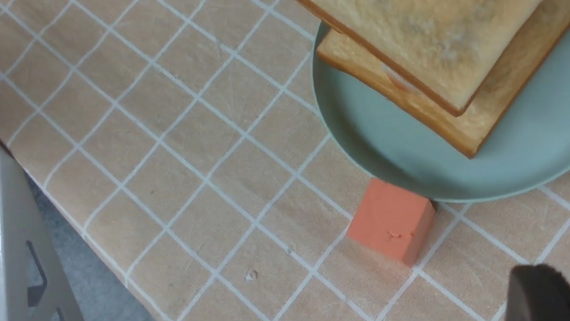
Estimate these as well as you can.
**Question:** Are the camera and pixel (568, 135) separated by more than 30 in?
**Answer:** no

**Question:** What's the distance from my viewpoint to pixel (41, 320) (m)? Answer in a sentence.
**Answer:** Pixel (41, 320) is at a depth of 0.495 m.

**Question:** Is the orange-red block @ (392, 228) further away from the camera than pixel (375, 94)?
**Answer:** no

